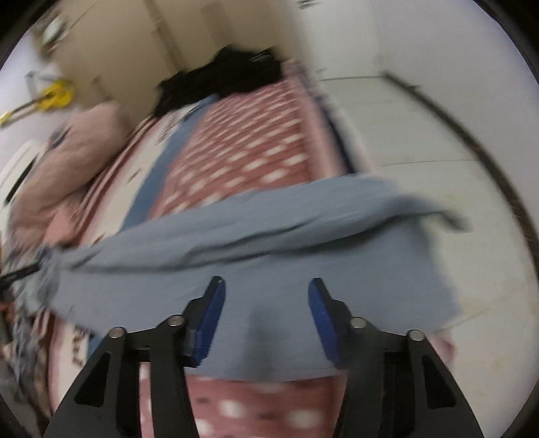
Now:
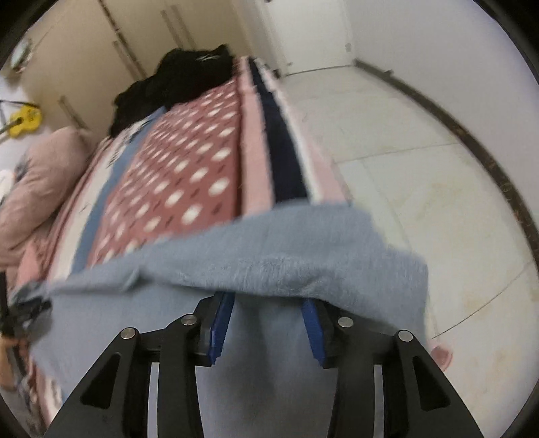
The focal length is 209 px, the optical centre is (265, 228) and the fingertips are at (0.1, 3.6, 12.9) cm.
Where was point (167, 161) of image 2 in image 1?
[235, 140]
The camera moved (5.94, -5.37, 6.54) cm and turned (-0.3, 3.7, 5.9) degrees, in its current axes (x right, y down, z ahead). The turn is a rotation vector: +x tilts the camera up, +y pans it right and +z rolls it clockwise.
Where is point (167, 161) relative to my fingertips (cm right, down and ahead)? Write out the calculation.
In image 1: (235, 140)
Lens distortion: too large to triangulate
Depth ≈ 28.7 cm
Right of the camera ≈ -15.1 cm
Down from the camera ≈ -10.4 cm
From the fingertips = (right, down, depth) - fingertips = (-15.1, -10.4, 28.7) - (0.1, 3.6, 12.9) = (-15.2, -14.0, 15.8) cm
Between the fingers? no
